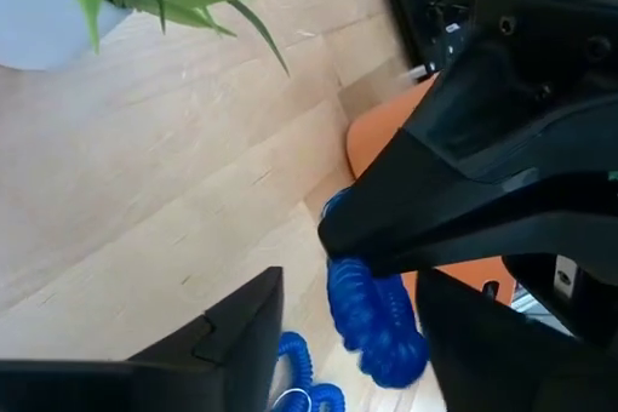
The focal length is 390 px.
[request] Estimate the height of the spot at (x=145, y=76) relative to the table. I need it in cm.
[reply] 0.0 cm
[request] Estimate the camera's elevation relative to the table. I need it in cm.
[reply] 16.1 cm
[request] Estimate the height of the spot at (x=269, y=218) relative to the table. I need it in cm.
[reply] 0.0 cm
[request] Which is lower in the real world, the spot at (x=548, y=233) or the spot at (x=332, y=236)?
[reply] the spot at (x=332, y=236)
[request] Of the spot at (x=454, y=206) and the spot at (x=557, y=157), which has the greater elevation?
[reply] the spot at (x=557, y=157)
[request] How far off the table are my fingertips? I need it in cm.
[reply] 9.8 cm
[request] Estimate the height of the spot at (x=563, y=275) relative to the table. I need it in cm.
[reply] 14.3 cm
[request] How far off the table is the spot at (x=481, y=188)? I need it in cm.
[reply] 13.8 cm
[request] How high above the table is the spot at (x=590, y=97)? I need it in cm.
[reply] 16.2 cm
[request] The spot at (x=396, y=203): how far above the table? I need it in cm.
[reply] 12.1 cm
